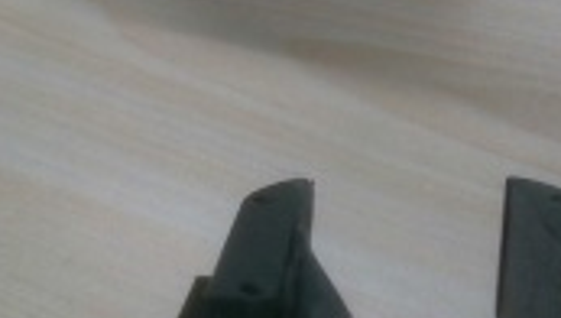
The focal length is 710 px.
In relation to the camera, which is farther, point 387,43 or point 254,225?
point 387,43

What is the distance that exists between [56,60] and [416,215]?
0.127m

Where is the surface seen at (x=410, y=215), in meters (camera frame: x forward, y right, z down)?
(0.169, 0.032, 0.014)

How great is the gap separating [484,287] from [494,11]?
0.084m

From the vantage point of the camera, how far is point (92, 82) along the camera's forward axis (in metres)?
0.220

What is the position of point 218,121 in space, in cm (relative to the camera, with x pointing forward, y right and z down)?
(19.9, -1.7, -1.0)

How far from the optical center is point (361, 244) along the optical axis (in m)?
0.168

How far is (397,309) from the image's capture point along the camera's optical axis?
15.7cm

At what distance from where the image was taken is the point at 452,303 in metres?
0.155

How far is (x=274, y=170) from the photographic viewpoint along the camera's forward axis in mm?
186

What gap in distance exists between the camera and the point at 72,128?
0.695 feet

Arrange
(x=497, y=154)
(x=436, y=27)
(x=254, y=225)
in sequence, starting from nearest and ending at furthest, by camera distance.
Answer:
(x=254, y=225), (x=497, y=154), (x=436, y=27)

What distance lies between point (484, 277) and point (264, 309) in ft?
0.319

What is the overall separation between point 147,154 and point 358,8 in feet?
0.245

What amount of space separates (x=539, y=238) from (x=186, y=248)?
0.110 meters

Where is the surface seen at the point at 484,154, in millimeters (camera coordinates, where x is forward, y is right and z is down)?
(173, 51, -1)

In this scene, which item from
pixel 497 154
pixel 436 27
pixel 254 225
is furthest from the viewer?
pixel 436 27

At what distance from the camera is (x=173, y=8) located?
0.752 feet

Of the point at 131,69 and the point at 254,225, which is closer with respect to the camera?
the point at 254,225

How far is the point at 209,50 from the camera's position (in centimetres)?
21.5

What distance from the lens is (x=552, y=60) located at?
0.183m

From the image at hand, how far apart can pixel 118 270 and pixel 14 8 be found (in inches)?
4.51

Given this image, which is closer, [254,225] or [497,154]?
[254,225]
